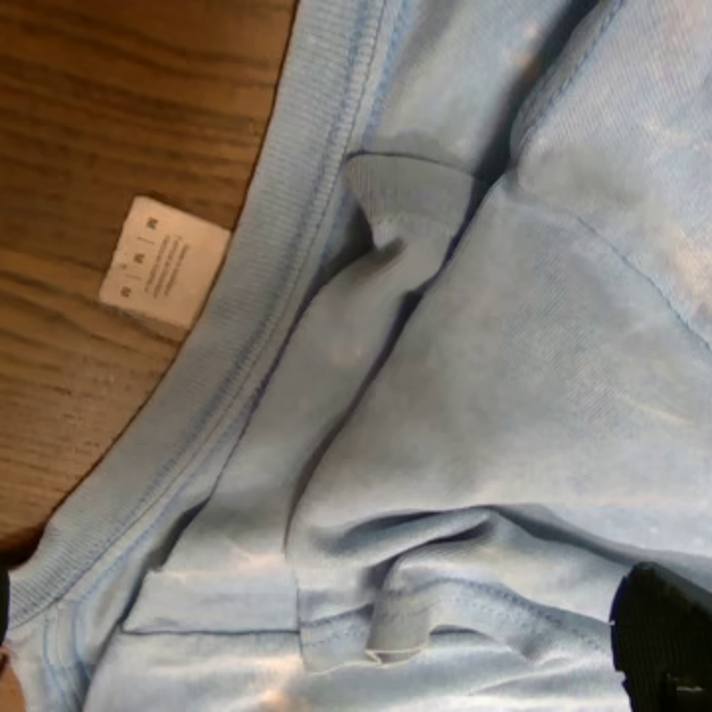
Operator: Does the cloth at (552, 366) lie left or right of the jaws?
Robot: right
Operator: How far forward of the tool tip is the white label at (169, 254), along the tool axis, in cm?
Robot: 7.1 cm
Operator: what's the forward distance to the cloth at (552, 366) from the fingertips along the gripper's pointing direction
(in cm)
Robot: 5.8 cm
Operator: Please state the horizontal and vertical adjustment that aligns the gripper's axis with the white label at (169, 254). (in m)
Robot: left 0.032 m, up 0.029 m
